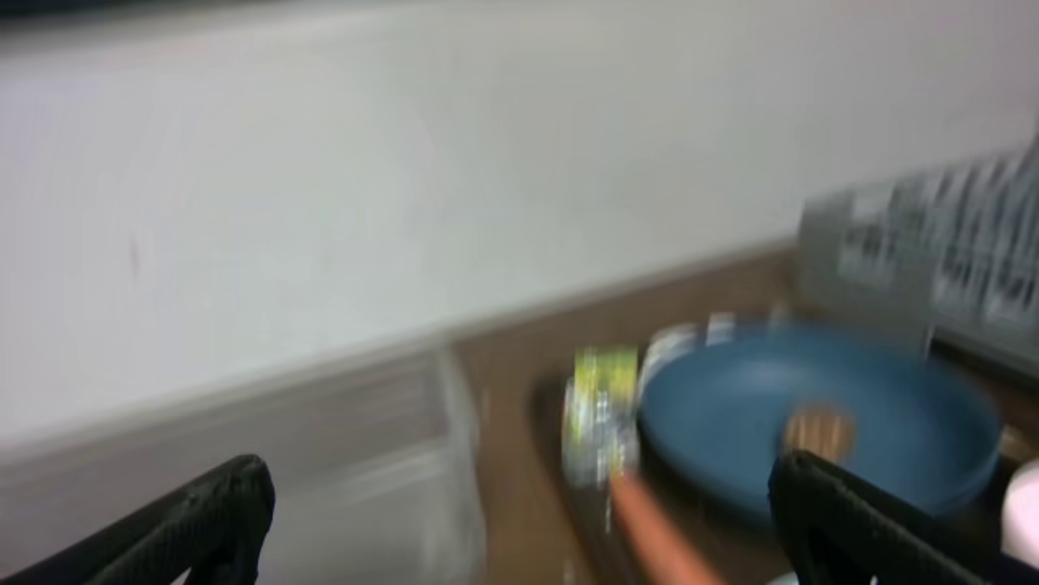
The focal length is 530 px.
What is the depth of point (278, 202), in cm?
55.1
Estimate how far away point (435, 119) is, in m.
0.57
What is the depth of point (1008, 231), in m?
0.58
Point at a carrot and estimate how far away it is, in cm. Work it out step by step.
Location: (646, 535)
Edge pixels: (638, 555), (672, 527)
Size in pixels = √((672 − 638)² + (555 − 527)²) = 44 px
True size ≈ 2.5 cm
Distance from the camera = focal length × true size / size in pixels = 530 × 2.5 / 44 = 30.1 cm
